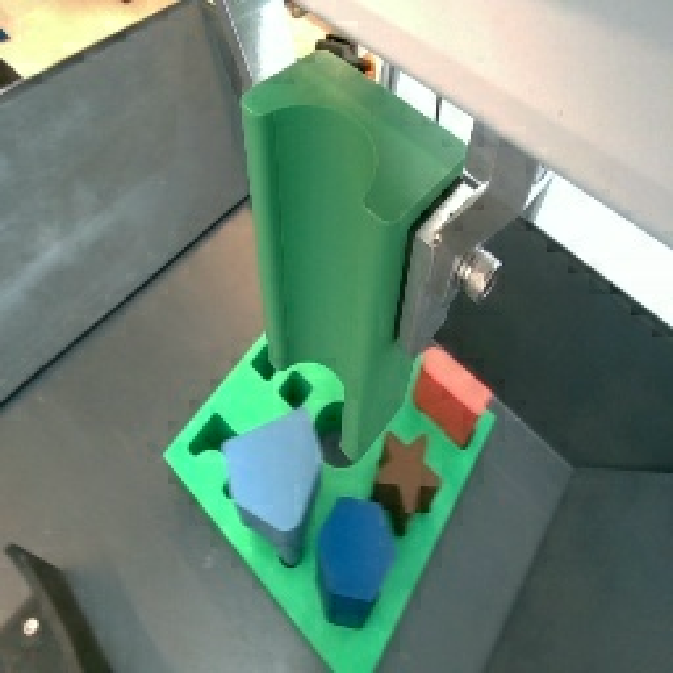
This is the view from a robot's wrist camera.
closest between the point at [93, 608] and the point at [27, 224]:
the point at [93, 608]
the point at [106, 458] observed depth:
43.1 cm
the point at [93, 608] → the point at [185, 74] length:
48.9 cm
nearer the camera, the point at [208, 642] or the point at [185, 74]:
the point at [208, 642]
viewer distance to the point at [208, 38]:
56.8 cm
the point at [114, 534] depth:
39.8 cm
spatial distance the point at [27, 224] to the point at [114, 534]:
28.4 cm
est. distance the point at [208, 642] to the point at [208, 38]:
56.0 cm
